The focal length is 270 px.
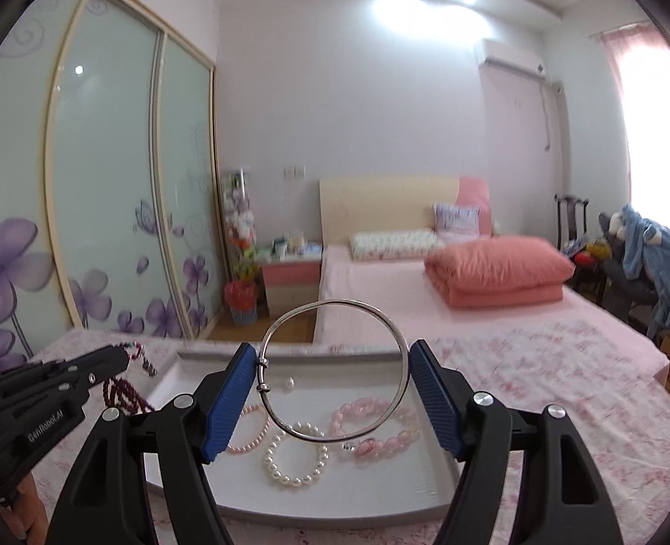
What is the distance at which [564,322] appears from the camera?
1.188ft

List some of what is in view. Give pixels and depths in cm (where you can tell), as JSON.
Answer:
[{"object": "tray", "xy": [299, 503], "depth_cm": 15.7}, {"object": "white pearl bracelet", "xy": [296, 457]}, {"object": "pink bead bracelet", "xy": [367, 449]}, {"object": "silver bangle", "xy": [334, 368]}, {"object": "thin pale strand", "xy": [250, 430]}]

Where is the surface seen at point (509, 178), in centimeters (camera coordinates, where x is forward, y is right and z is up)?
(207.9, 163.7, 88.6)

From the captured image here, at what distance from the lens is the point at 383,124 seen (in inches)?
78.22

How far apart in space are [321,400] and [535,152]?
2965 millimetres

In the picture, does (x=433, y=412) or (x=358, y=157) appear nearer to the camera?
(x=433, y=412)

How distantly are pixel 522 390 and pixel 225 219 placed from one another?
85.61 inches

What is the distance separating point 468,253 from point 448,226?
0.961 meters

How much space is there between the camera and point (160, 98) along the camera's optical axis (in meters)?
1.129

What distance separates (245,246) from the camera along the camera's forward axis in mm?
2093

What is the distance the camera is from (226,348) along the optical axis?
34.1cm

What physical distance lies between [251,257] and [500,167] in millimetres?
2351

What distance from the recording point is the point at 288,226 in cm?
224.6

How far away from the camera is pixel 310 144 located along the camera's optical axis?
2046 millimetres

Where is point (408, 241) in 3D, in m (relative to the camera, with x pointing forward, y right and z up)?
(1.873, 0.517, 0.222)

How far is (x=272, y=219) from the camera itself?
2228mm

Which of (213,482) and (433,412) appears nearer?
(433,412)

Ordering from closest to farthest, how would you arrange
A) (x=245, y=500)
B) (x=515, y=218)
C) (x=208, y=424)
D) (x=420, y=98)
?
(x=208, y=424), (x=245, y=500), (x=420, y=98), (x=515, y=218)
